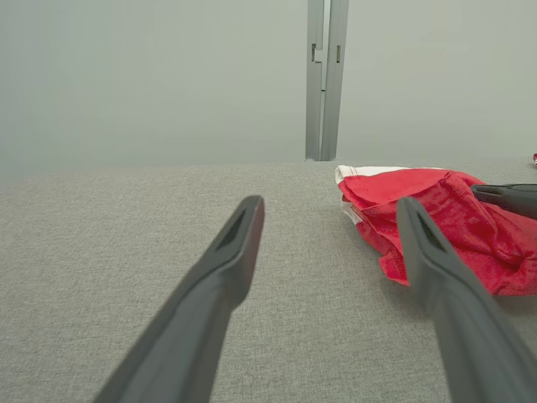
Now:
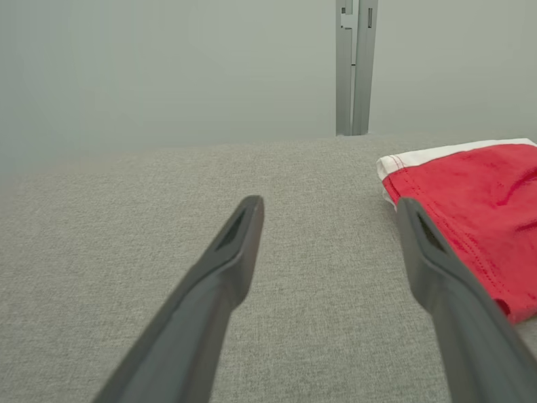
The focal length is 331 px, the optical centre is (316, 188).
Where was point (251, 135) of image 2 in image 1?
[224, 156]
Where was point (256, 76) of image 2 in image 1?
[231, 101]
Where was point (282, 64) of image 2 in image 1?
[256, 91]
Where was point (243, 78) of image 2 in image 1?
[218, 102]
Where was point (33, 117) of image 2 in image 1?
[7, 131]
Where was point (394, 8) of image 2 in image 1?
[360, 46]
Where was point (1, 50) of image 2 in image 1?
out of view
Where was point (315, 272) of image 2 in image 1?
[266, 283]
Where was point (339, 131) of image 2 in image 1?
[308, 155]
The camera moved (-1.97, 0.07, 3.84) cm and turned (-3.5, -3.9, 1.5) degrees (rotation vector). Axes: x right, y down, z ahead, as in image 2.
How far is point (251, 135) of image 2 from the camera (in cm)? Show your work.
Match in image 1: (224, 156)
Lens distortion: small
Without the rotation = (224, 156) rotated by (3.5, 3.9, -1.5) degrees = (246, 138)
Shift in x = 246 - 251 = -5 px, too small to triangulate
Estimated depth ~ 75.7 cm
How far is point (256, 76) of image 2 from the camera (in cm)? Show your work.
Match in image 1: (231, 101)
Lens distortion: small
Without the rotation = (231, 101) rotated by (3.5, 3.9, -1.5) degrees = (251, 83)
Shift in y = 83 - 76 = 7 px, too small to triangulate
Estimated depth ~ 68.7 cm
